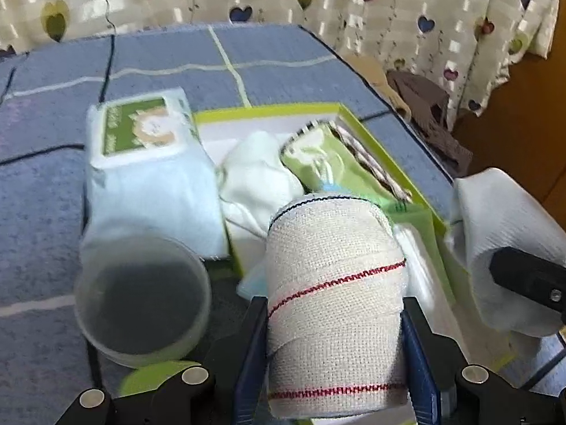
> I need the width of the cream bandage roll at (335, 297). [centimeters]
~4.1 centimeters
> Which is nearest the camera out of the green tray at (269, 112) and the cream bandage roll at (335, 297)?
the cream bandage roll
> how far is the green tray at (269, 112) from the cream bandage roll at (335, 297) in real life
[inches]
~10.3 inches
